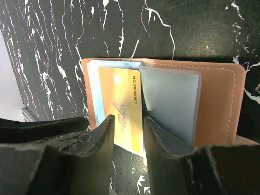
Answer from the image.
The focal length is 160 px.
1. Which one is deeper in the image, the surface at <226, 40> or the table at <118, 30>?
table at <118, 30>
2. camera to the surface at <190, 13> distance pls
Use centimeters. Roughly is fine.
10
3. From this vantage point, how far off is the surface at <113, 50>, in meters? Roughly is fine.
0.16
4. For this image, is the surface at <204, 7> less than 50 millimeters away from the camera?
nope
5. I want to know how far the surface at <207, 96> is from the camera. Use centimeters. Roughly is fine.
10
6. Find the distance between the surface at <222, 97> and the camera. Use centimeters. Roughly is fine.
9
